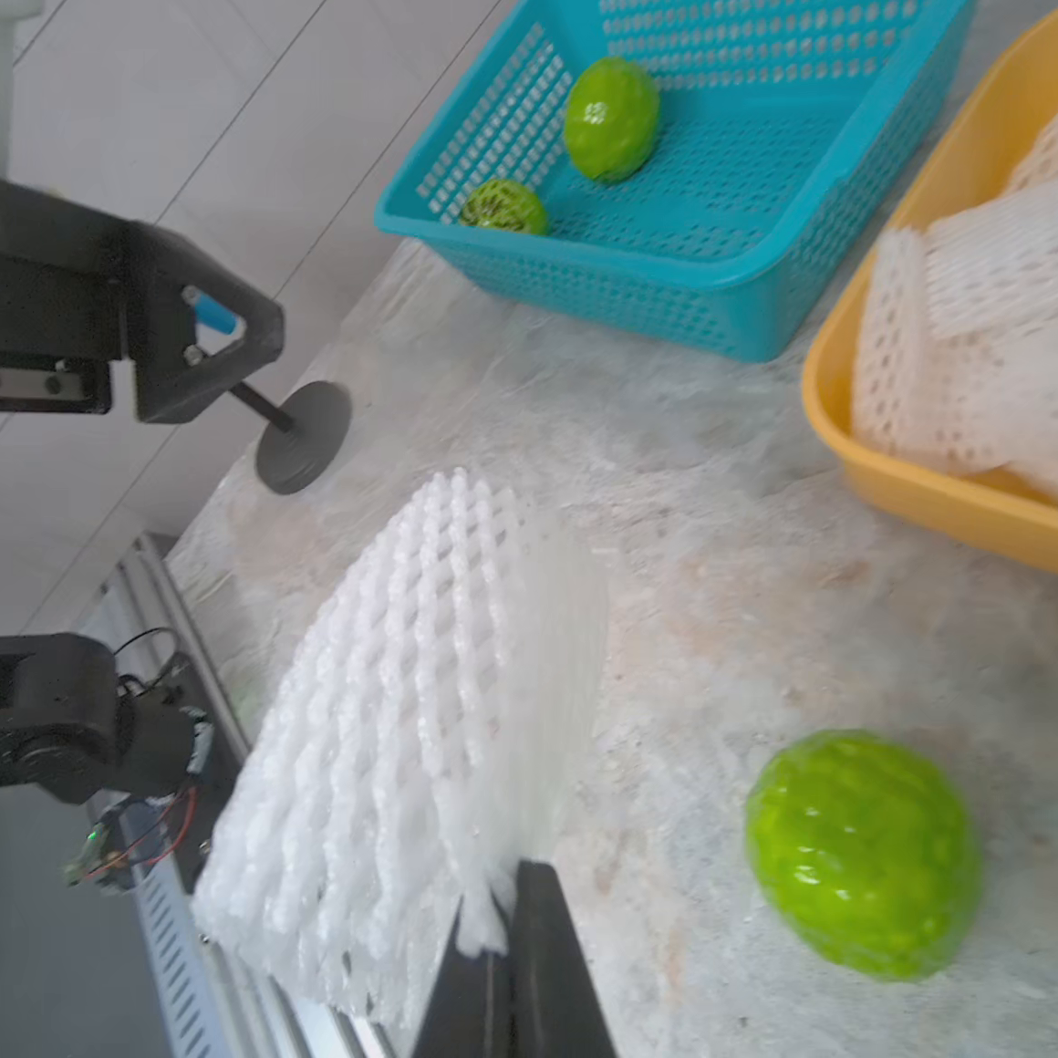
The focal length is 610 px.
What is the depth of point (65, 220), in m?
0.22
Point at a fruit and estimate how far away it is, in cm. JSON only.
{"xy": [863, 855], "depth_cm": 19.6}
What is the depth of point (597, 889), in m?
0.30
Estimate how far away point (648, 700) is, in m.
0.33
